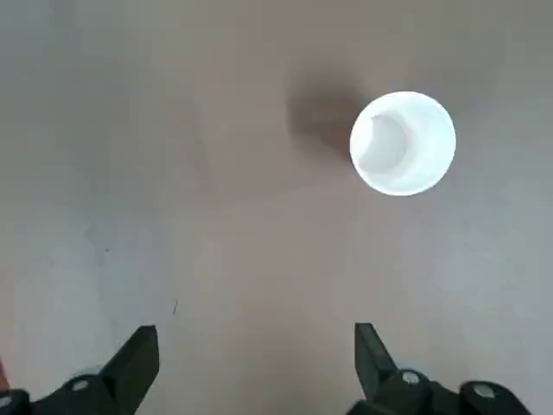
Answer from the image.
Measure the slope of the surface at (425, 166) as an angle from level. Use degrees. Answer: Approximately 84 deg
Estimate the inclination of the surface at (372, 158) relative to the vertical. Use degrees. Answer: Approximately 85 deg
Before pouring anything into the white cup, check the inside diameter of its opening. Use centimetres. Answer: Approximately 6.7 centimeters
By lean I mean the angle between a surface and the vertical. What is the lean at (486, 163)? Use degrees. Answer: Approximately 90 deg
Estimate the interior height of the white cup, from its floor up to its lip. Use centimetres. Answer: Approximately 8.5 centimeters
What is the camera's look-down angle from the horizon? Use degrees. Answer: Approximately 79 deg
